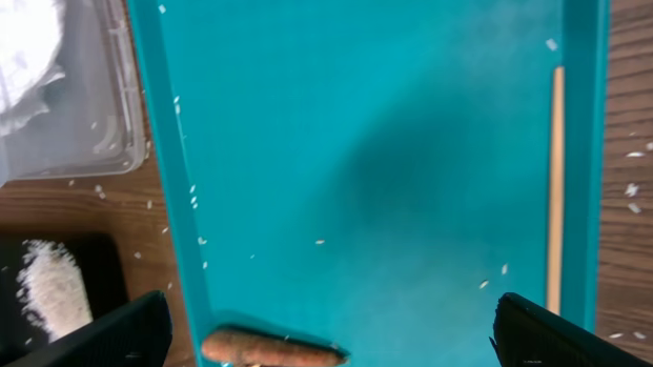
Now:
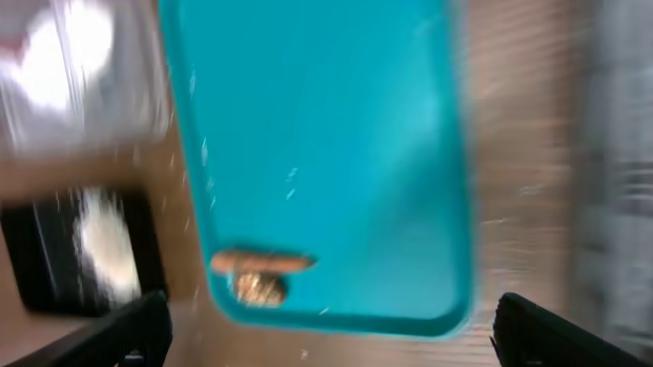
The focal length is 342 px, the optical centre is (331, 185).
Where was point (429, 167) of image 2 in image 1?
[525, 251]
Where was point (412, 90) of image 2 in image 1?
[509, 142]
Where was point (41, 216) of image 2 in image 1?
out of view
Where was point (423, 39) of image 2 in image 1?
[534, 68]
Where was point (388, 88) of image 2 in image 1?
[471, 136]
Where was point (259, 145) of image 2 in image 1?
[272, 198]
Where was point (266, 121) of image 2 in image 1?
[283, 167]
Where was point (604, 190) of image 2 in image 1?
out of view
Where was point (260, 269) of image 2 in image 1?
[270, 364]
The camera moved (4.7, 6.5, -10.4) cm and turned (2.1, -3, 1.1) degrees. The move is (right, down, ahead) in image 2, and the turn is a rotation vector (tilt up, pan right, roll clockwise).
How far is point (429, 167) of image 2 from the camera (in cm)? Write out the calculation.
Same point in image 1: (525, 251)
Lens distortion: small
With the camera's turn undone = (525, 251) rotated by (-2.1, 3, -1.1) degrees = (552, 262)
Parallax in x = 552 - 429 = 123 px
Pixels from centre = 552 - 331 = 221 px
Depth = (focal length * move right - pixels from centre * move ahead) / parallax = (342 * 4.7 - 221 * (-10.4)) / 123 = (1607.4 - (-2298.4)) / 123 = 3905.8 / 123 = 31.8 cm
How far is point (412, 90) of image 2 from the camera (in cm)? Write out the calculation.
Same point in image 1: (509, 142)
Lens distortion: small
With the camera's turn undone = (509, 142) rotated by (-2.1, 3, -1.1) degrees = (531, 150)
Parallax in x = 531 - 412 = 119 px
Pixels from centre = 531 - 331 = 200 px
Depth = (focal length * move right - pixels from centre * move ahead) / parallax = (342 * 4.7 - 200 * (-10.4)) / 119 = (1607.4 - (-2080)) / 119 = 3687.4 / 119 = 31.0 cm
